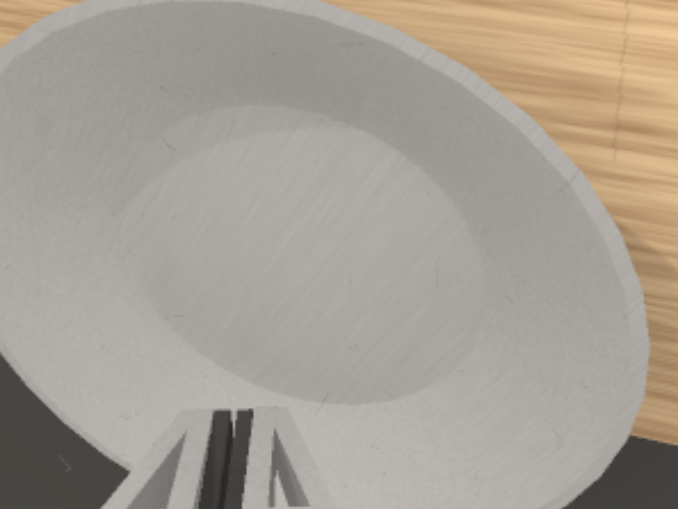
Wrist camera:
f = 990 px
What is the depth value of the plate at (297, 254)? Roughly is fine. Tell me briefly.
Its depth is about 21 cm.
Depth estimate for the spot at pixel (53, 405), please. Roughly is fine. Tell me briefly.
Looks like 24 cm.
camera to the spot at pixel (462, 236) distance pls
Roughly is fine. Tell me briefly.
It's 20 cm away.
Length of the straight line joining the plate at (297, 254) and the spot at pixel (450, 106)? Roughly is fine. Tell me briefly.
6 cm or so.
